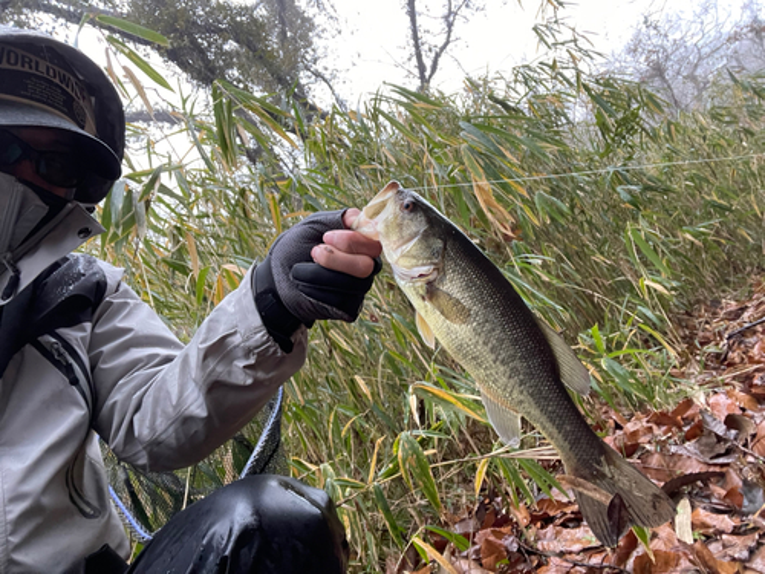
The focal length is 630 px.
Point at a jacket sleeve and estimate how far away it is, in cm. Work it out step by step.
Location: (179, 377)
Edge pixels: (95, 394), (305, 351)
Apparent size = sqrt((305 - 95)^2 + (394 - 351)^2) = 214 px
Real size ≈ 24.3 cm
Distance = focal length * real size / apparent size = 630 * 24.3 / 214 = 71.5 cm
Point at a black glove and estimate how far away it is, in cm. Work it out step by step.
Location: (306, 282)
Edge pixels: (276, 340), (343, 210)
Apparent size = sqrt((343 - 276)^2 + (340 - 210)^2) = 146 px
Real size ≈ 14.9 cm
Distance = focal length * real size / apparent size = 630 * 14.9 / 146 = 64.3 cm
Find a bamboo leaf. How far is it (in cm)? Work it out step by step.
Location: (416, 469)
Edge pixels: (401, 433), (439, 512)
Apparent size = sqrt((439 - 401)^2 + (512 - 433)^2) = 88 px
Real size ≈ 11.5 cm
Distance = focal length * real size / apparent size = 630 * 11.5 / 88 = 82.3 cm
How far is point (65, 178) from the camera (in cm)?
80.8
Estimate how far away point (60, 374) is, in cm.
71.8
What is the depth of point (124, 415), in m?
0.76
